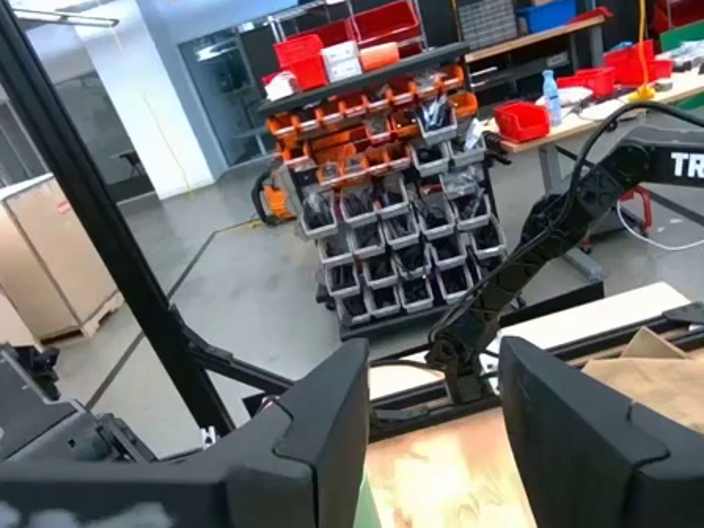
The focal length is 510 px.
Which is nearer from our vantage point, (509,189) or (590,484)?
(590,484)

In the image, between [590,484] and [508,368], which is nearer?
[590,484]

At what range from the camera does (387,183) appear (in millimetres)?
2277

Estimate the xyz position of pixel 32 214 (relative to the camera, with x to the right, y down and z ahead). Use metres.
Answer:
(-2.108, -0.326, 3.489)

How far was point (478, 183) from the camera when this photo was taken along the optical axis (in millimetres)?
2246

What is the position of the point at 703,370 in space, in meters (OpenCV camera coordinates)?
(0.443, 0.134, 0.608)

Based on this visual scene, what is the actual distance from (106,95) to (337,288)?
4340 millimetres

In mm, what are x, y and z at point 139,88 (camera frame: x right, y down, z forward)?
(-2188, -1809, 5410)

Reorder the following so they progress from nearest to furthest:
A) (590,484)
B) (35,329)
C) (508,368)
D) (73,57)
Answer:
(590,484)
(508,368)
(35,329)
(73,57)

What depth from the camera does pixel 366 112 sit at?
212.7 centimetres

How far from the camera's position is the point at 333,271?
2.44 m

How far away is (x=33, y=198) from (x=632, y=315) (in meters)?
3.81

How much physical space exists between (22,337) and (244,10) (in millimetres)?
3670

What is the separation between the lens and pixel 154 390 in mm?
2839

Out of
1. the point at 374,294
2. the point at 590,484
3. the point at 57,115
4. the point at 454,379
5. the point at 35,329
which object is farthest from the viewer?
the point at 35,329

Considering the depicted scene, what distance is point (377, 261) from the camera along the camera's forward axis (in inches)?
94.02

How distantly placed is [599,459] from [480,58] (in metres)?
4.48

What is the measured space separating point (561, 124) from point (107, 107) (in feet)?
16.12

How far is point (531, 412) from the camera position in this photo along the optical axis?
0.278ft

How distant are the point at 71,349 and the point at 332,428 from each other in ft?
14.05

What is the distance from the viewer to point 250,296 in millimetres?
3521

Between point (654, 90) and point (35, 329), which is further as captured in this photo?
point (35, 329)

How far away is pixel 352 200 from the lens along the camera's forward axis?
2.31 meters
